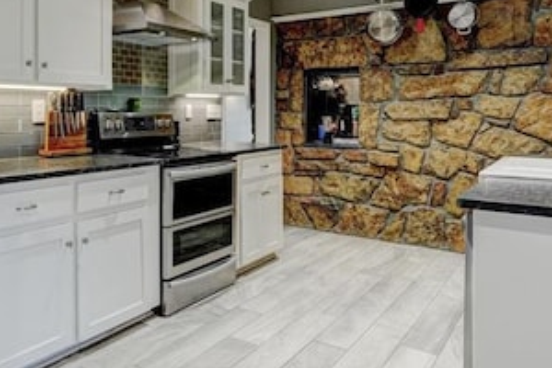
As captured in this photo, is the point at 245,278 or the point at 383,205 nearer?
the point at 245,278

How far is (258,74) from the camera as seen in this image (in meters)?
5.33

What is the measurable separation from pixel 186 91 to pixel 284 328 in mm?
1968

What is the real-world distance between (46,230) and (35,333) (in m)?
0.46

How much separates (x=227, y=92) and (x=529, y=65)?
2.43 m

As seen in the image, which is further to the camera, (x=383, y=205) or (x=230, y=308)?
(x=383, y=205)

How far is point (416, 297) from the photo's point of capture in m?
3.75

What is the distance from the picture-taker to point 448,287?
397 centimetres

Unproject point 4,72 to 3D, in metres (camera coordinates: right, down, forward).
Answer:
(-1.40, -0.57, 2.38)

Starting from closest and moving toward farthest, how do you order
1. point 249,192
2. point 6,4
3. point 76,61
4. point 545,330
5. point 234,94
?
point 545,330
point 6,4
point 76,61
point 249,192
point 234,94

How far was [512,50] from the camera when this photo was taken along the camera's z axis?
15.0 ft

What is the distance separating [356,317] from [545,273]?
1.75 m

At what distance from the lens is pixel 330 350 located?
2871 mm

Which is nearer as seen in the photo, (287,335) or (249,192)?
(287,335)

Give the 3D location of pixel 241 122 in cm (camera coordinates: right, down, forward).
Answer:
(-37, -63, 515)

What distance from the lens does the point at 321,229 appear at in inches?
217

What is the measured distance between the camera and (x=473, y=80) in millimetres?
4718

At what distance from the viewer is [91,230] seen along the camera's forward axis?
8.28 ft

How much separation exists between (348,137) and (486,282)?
3.74 meters

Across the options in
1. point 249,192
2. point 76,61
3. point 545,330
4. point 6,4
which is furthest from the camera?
point 249,192

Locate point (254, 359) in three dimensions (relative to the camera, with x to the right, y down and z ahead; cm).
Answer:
(-14, 85, 271)

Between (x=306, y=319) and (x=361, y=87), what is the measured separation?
2.66 m

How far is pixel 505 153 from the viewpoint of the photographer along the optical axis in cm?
472
